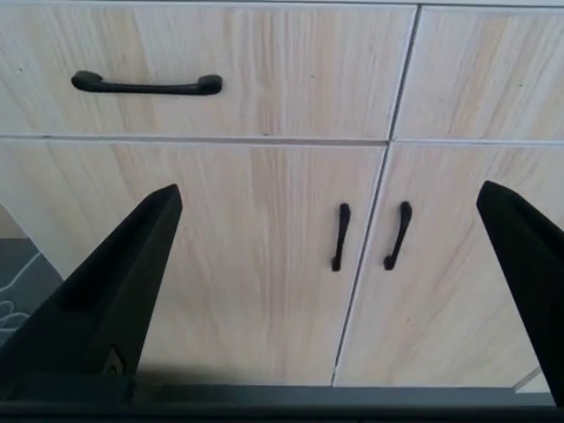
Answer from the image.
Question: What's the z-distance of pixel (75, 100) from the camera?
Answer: Roughly 375 mm

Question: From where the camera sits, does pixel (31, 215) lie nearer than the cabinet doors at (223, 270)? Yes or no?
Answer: Yes

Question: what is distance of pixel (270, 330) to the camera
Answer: Roughly 782 mm

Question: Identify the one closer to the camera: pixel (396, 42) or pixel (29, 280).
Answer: Pixel (396, 42)

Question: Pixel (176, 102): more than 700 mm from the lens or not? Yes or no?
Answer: No

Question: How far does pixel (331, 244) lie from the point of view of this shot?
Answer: Roughly 567 mm

